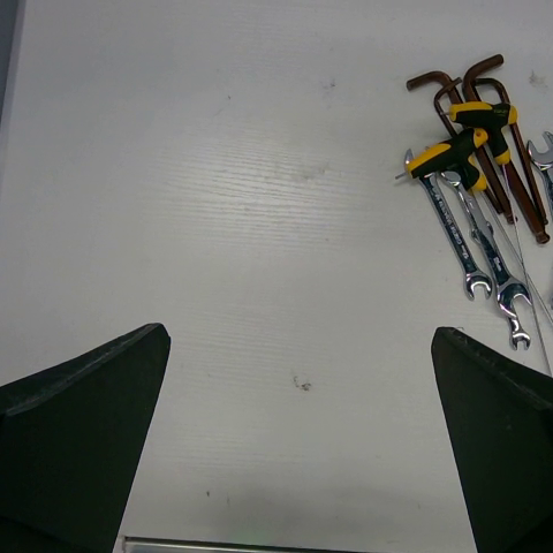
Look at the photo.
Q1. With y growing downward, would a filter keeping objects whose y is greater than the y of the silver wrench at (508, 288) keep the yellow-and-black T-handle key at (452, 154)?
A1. no

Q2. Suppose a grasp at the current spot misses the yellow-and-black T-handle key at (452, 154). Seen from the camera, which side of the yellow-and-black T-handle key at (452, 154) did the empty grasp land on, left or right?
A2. left

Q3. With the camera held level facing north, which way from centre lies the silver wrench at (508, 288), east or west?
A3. east

